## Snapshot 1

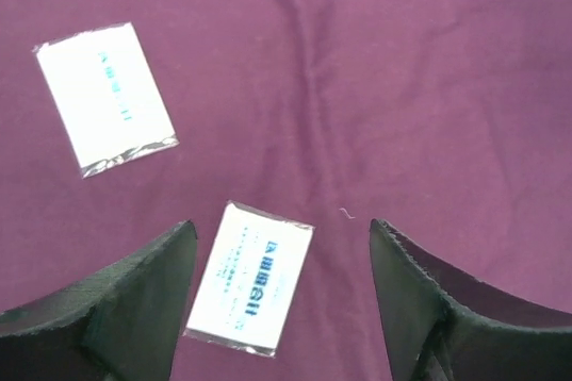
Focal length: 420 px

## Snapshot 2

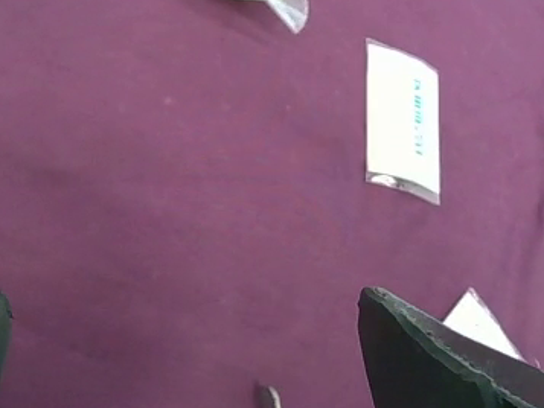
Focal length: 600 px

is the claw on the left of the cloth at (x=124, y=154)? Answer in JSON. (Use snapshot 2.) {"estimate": false}
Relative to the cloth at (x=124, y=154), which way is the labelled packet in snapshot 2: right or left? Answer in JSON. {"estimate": "right"}
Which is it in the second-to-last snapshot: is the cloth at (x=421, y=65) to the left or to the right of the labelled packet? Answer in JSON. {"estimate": "right"}
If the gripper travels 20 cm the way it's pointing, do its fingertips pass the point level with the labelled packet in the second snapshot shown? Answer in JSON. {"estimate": true}
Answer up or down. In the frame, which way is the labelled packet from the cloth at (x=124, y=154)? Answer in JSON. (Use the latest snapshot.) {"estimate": "up"}
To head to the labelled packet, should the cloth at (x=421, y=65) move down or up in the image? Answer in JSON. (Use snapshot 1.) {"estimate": "down"}
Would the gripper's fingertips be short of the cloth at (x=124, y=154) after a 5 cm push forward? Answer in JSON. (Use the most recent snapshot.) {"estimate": true}
